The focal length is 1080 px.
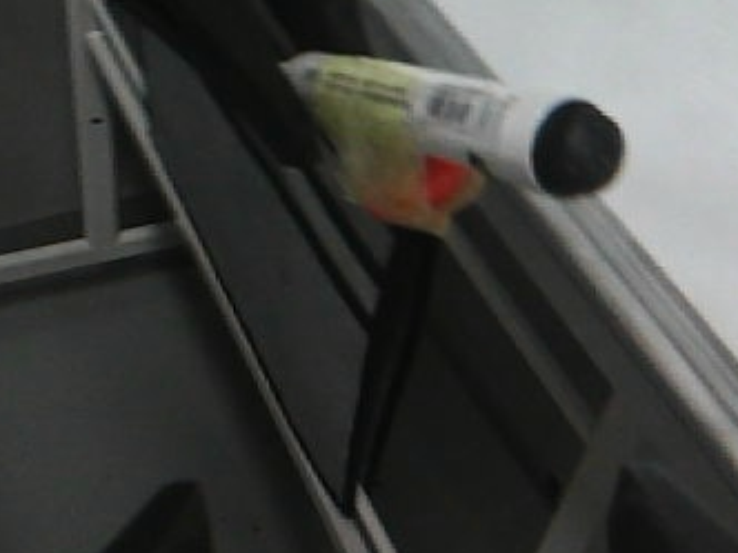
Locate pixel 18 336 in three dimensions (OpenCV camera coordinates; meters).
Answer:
(-0.415, 0.071, 1.318)

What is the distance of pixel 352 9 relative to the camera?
0.800 feet

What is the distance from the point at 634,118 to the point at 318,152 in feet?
0.436

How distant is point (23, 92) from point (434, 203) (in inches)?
39.14

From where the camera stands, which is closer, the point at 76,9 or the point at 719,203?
the point at 719,203

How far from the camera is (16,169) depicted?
120.1 cm

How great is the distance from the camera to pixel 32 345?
131.0cm

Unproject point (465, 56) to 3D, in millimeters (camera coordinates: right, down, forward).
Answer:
(33, -76, 371)

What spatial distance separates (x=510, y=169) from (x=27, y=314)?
1.233 m

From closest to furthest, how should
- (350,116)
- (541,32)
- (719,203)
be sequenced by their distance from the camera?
(350,116), (719,203), (541,32)

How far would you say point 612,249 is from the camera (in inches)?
12.48

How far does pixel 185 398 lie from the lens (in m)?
1.268

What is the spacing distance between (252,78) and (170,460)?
1.035m

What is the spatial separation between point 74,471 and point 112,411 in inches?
3.17

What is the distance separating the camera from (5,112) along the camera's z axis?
1.134 m

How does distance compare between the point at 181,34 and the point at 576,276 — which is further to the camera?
the point at 576,276

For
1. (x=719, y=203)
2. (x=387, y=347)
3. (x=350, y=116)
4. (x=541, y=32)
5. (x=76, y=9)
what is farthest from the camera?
(x=76, y=9)

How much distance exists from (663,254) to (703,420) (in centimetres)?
5.2

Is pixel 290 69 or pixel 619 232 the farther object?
pixel 619 232

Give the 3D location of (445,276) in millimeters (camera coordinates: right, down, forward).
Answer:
(37, 0, 524)

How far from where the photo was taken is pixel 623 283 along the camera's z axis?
1.024 ft

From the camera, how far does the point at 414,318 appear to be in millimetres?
564

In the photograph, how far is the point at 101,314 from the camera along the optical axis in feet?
4.405
